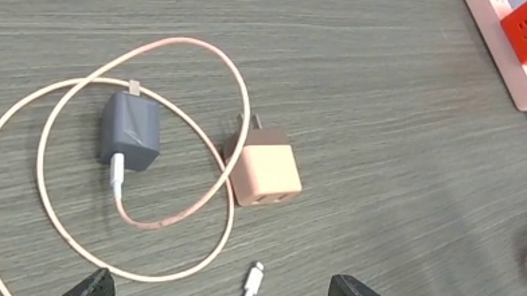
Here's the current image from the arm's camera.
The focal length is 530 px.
Q1. Which side edge of the image, left or right, would the grey plug reach if pushed sideways along the longest route out?
A1. Right

Q2. Would the grey plug appear on the left or right if this photo were shown unmirrored?
A2. Left

